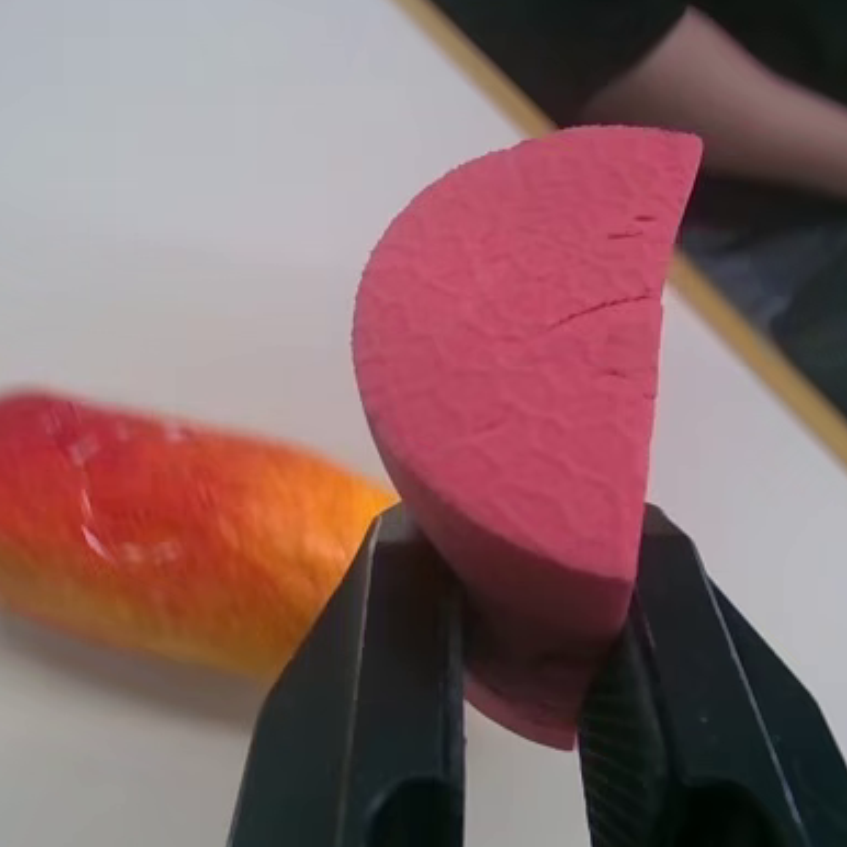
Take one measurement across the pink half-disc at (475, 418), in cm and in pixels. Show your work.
Real size ≈ 2.3 cm
Endpoints: (362, 401), (650, 446)
Size in the image = √((650 − 362)² + (446 − 401)²) = 291 px
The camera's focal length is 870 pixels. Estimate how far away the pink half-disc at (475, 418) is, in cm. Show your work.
Depth = focal length × real size ÷ size in the image = 870 × 2.3 ÷ 291 = 6.9 cm
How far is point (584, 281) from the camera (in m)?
0.073
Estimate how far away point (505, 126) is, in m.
0.392
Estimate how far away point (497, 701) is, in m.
0.085
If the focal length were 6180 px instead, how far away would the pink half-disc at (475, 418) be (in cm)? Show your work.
Depth = focal length × real size ÷ size in the image = 6180 × 2.3 ÷ 291 = 48.8 cm
